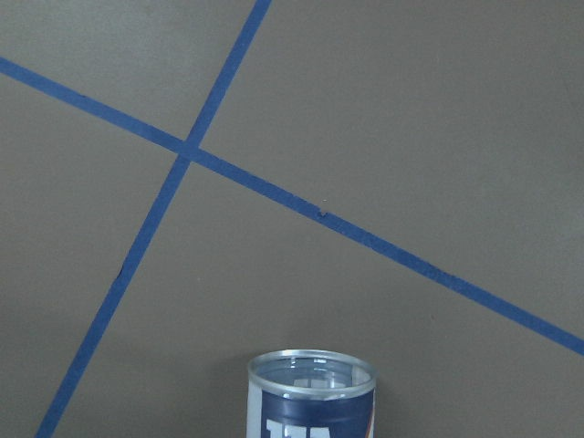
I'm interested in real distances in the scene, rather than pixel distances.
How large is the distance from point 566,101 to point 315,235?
8.37 inches

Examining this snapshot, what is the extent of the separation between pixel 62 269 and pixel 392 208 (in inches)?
9.17

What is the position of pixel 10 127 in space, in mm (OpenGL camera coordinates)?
(-195, 65, -292)

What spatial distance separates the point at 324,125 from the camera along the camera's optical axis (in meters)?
0.30

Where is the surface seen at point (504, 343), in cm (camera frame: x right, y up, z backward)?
(15.1, -8.7, -30.1)

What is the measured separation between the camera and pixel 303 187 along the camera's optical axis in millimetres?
300

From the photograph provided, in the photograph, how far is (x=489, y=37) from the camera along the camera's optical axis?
12.33 inches

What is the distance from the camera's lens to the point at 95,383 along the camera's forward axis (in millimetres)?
286

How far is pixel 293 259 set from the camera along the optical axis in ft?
0.97

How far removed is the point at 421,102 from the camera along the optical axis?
308 millimetres

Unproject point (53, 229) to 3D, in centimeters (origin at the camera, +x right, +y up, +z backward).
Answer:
(-16.4, -0.6, -29.0)

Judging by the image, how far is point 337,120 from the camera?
30.4 cm

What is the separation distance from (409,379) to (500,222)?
0.426 ft

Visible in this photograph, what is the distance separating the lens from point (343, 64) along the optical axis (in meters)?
0.31

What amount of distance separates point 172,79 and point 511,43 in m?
0.25

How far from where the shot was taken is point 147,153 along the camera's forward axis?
0.30 meters

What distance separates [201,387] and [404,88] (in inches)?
10.06

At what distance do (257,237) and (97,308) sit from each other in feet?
0.39

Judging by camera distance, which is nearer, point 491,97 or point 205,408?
point 205,408
